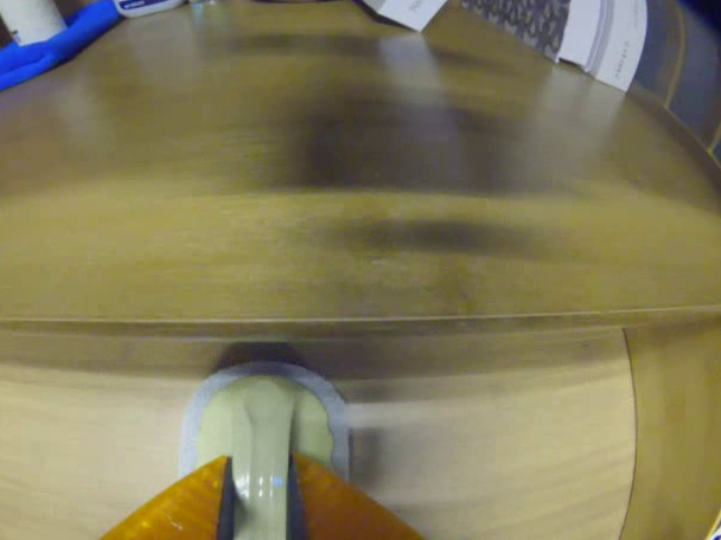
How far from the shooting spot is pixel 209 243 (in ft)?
0.322

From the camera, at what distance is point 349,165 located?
0.121 meters

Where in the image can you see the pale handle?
(261,434)

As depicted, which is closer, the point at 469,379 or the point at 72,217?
the point at 72,217

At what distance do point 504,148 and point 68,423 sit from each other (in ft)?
0.834

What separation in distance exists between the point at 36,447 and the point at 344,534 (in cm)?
18.4

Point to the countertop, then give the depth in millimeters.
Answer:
(202, 232), 100 millimeters

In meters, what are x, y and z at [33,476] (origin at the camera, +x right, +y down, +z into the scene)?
(-0.170, 0.127, 0.124)

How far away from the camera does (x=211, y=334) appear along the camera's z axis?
9.3 cm

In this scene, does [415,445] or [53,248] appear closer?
[53,248]

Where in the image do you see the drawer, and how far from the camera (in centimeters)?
[59,457], 13.4 centimeters

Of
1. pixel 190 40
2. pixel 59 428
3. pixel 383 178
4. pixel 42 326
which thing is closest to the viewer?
pixel 42 326

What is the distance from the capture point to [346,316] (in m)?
0.093

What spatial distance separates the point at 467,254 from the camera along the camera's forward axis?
0.354 feet

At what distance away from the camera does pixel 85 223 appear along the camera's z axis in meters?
0.098

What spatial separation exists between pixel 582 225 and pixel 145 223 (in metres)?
0.145

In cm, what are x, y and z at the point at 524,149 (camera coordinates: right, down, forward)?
(7.0, -5.7, 14.2)

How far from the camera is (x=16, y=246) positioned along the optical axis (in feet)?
0.299

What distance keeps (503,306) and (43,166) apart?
172mm

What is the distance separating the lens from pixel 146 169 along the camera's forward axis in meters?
0.112
